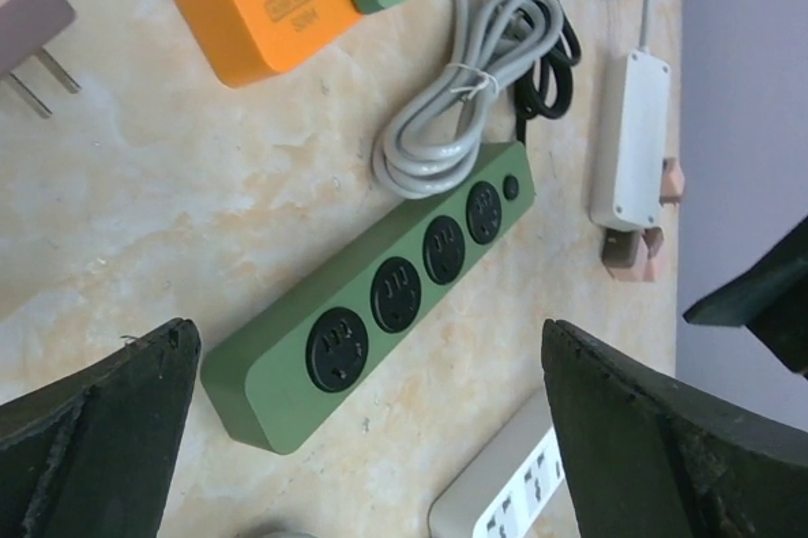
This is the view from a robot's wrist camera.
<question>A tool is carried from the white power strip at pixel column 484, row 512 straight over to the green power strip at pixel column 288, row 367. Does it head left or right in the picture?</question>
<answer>Left</answer>
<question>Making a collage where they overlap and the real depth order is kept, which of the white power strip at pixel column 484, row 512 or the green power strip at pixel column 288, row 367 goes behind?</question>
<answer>The white power strip</answer>
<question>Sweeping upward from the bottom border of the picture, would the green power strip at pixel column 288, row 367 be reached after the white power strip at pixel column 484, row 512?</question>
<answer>Yes</answer>
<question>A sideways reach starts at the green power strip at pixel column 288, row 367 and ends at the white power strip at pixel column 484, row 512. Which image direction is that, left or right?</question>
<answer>Right</answer>
